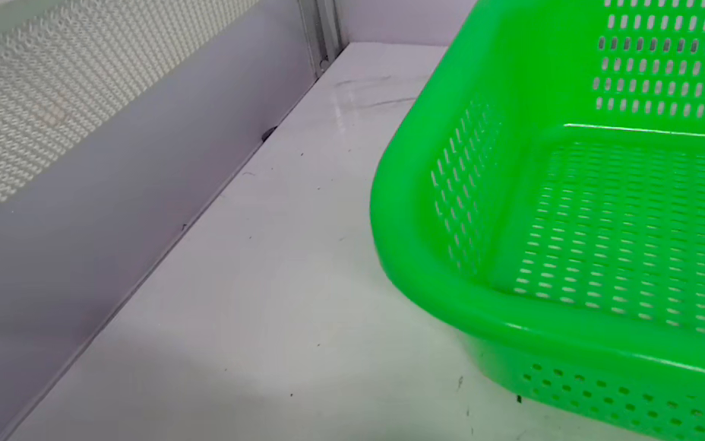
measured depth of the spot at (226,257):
0.335 metres
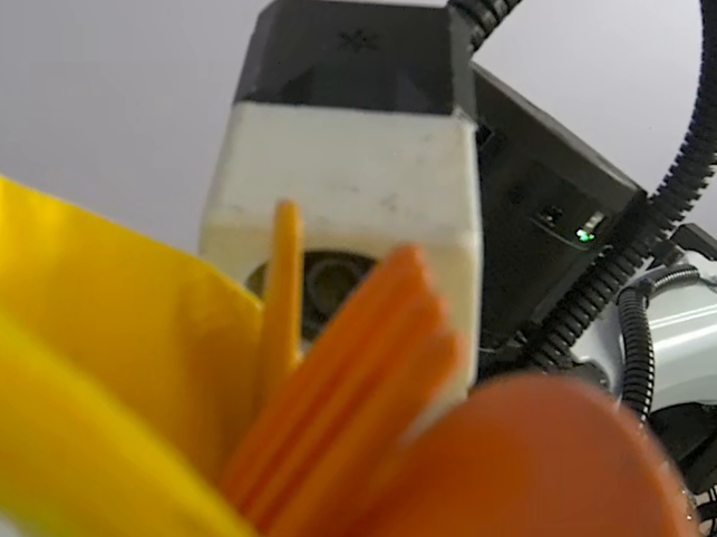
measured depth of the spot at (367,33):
0.099 metres
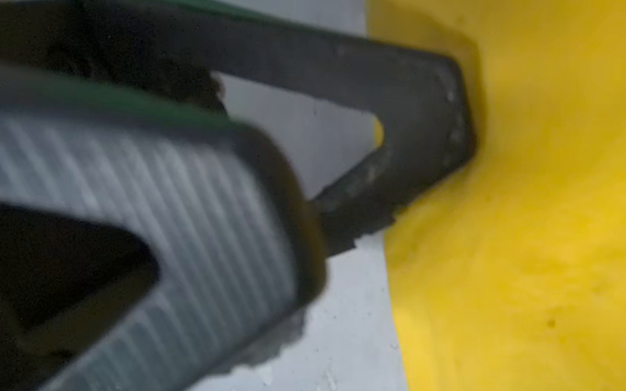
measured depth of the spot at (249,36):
0.089 metres
